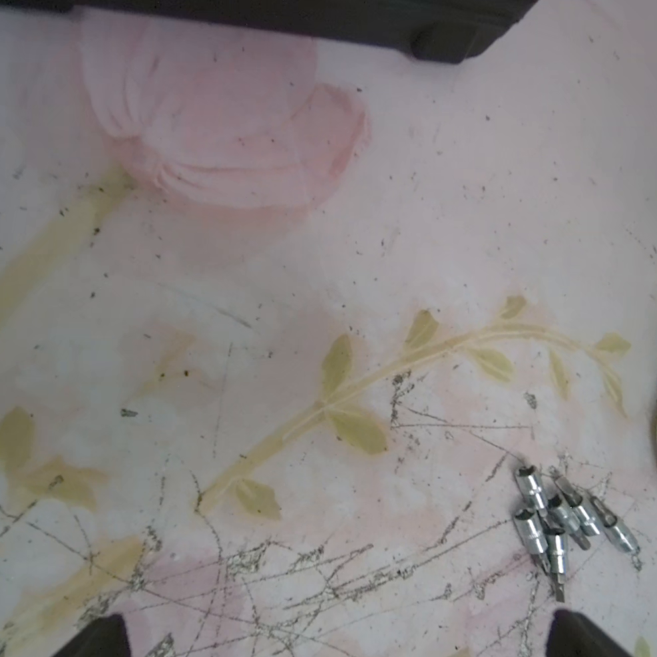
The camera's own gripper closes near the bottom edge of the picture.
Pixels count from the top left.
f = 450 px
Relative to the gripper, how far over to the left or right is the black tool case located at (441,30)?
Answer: 0.044 meters right.
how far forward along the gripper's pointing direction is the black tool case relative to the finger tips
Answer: 0.169 meters.
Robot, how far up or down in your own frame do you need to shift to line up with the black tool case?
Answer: 0.129 meters up.
